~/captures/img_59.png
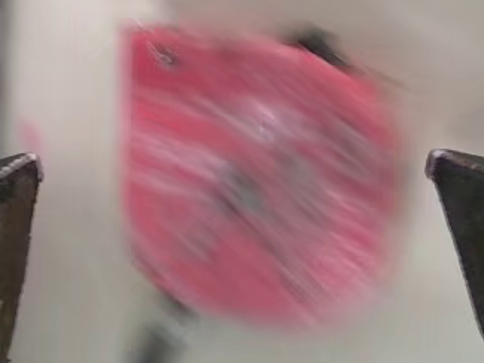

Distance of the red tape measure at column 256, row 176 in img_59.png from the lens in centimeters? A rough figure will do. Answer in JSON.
{"estimate_cm": 11}

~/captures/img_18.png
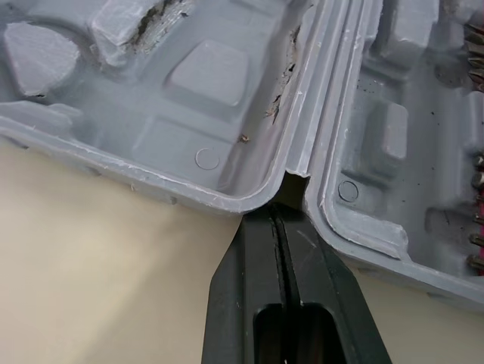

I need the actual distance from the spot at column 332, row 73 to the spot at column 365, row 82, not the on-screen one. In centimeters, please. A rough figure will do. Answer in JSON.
{"estimate_cm": 4}

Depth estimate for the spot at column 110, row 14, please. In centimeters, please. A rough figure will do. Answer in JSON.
{"estimate_cm": 10}

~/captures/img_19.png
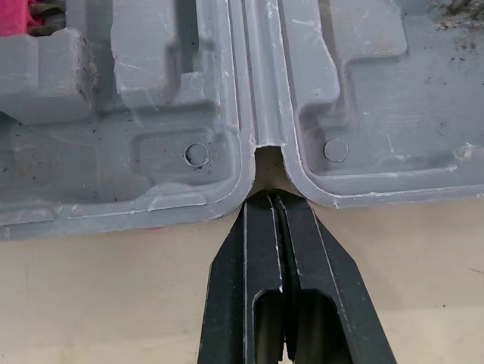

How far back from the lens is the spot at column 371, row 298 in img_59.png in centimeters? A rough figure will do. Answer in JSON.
{"estimate_cm": 11}

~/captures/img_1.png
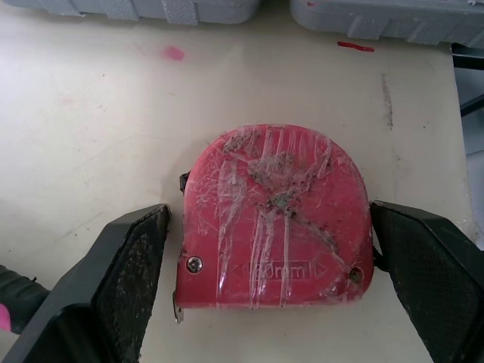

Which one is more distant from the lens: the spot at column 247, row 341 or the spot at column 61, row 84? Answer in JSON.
{"estimate": "spot at column 61, row 84"}

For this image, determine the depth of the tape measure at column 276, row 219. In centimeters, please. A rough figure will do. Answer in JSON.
{"estimate_cm": 8}

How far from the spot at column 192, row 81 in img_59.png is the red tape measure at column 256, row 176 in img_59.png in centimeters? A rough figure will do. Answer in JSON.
{"estimate_cm": 2}

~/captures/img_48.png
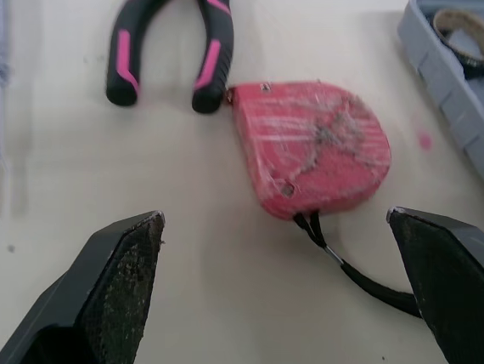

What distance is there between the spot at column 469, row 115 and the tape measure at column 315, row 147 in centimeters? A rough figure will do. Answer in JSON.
{"estimate_cm": 8}

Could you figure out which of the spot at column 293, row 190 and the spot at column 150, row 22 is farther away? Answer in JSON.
{"estimate": "spot at column 150, row 22"}

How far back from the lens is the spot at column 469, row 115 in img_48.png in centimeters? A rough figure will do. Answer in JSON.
{"estimate_cm": 14}

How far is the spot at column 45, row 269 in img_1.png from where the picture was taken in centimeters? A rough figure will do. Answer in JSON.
{"estimate_cm": 9}

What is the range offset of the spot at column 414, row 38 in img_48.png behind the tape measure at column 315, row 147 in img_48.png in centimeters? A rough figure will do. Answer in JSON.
{"estimate_cm": 5}

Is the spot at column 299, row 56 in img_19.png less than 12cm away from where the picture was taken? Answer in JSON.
{"estimate": true}

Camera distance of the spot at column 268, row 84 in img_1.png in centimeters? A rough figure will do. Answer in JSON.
{"estimate_cm": 11}

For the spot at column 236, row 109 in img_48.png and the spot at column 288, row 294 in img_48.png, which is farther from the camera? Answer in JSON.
{"estimate": "spot at column 236, row 109 in img_48.png"}

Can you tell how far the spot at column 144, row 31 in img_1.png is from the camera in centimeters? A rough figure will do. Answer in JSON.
{"estimate_cm": 12}

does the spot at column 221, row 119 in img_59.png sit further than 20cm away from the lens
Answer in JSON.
{"estimate": false}

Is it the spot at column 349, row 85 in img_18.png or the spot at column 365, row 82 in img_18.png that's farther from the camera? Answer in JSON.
{"estimate": "spot at column 365, row 82 in img_18.png"}

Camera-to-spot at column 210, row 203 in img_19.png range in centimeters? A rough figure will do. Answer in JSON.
{"estimate_cm": 8}

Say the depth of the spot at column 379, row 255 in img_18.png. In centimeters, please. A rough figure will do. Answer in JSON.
{"estimate_cm": 8}

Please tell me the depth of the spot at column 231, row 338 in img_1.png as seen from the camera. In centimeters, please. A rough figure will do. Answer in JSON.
{"estimate_cm": 9}

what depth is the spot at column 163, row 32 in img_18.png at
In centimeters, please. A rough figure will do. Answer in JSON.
{"estimate_cm": 11}

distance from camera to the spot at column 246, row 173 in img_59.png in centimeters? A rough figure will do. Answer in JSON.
{"estimate_cm": 11}

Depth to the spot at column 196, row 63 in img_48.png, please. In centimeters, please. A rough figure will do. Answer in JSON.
{"estimate_cm": 15}

